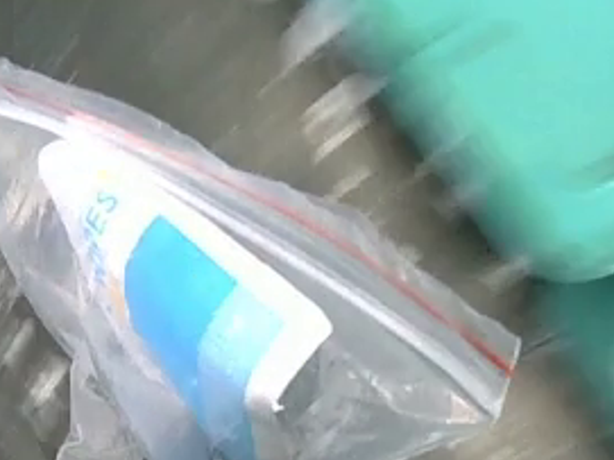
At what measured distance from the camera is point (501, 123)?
10.34 inches

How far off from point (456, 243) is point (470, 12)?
0.355 feet

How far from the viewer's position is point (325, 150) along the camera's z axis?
1.166 feet

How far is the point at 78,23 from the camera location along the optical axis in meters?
0.353

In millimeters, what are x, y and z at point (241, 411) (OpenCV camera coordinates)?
(-8, 22, 107)

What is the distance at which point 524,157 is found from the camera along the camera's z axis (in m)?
0.258

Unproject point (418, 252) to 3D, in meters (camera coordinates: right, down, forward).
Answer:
(0.044, 0.010, 0.357)

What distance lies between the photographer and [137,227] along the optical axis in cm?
11.7

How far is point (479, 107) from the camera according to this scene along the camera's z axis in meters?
0.264

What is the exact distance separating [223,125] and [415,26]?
0.107m

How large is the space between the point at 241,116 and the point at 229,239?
9.65 inches

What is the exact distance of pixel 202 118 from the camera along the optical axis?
35.5 cm

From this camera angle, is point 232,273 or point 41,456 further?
point 41,456

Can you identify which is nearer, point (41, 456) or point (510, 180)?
point (510, 180)

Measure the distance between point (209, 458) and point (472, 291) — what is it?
26.1 cm

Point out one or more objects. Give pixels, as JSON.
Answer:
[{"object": "clear zip bag", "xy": [214, 338]}]

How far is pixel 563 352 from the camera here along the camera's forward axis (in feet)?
1.175
